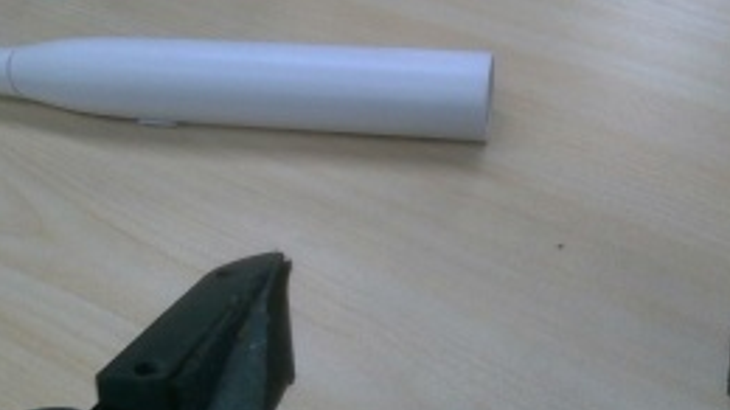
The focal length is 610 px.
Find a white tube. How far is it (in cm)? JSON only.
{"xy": [327, 88], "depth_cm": 17.3}
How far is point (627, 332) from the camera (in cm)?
15.2
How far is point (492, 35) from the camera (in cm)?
21.4
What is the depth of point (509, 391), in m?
0.145
